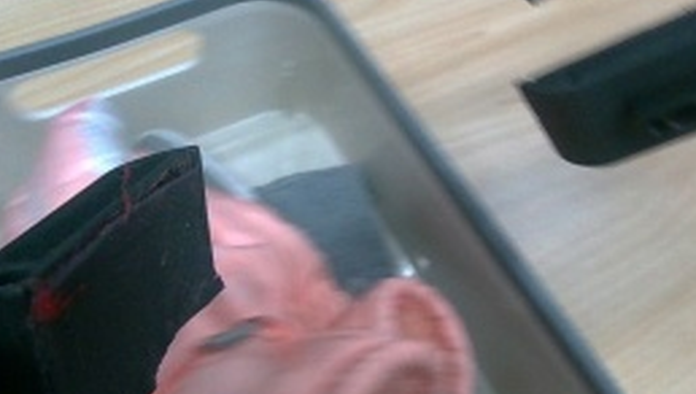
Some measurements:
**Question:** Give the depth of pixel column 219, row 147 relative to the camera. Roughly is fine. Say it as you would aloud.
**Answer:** thirteen inches

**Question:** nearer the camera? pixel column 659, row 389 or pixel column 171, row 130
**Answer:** pixel column 659, row 389

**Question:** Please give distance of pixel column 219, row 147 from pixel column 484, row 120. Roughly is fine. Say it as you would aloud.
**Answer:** six inches

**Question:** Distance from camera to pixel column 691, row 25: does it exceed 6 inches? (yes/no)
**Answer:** no

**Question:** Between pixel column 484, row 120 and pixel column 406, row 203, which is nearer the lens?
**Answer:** pixel column 406, row 203

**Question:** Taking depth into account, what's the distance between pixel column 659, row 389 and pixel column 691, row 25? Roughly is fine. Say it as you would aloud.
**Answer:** nine inches

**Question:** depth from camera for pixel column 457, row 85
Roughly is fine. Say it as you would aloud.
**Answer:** fourteen inches

